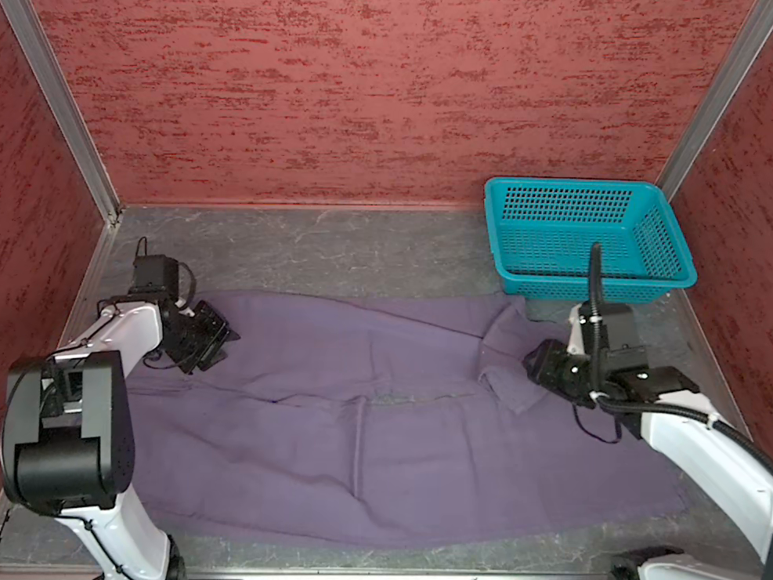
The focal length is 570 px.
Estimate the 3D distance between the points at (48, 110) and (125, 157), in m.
0.17
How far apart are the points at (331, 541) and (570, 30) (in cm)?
89.2
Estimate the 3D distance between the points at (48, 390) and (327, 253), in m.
0.69
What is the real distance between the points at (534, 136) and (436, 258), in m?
0.31
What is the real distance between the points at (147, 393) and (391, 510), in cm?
43.6
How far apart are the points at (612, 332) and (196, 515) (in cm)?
62.9
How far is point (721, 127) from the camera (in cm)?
105.2
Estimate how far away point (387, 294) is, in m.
1.10
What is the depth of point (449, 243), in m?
1.18
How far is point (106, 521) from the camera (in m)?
0.53
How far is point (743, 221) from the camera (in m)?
0.99
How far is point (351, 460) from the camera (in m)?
0.87
